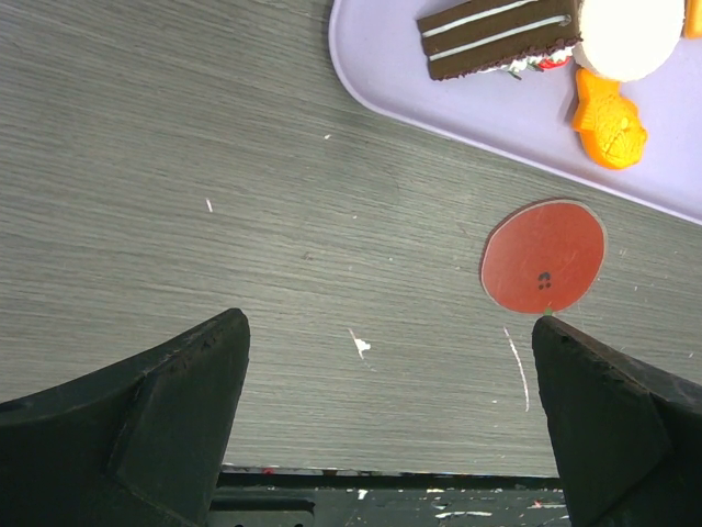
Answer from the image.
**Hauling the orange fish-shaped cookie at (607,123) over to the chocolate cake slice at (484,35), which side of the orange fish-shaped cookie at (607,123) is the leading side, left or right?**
left

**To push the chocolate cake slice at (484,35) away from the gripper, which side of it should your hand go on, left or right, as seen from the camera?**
left

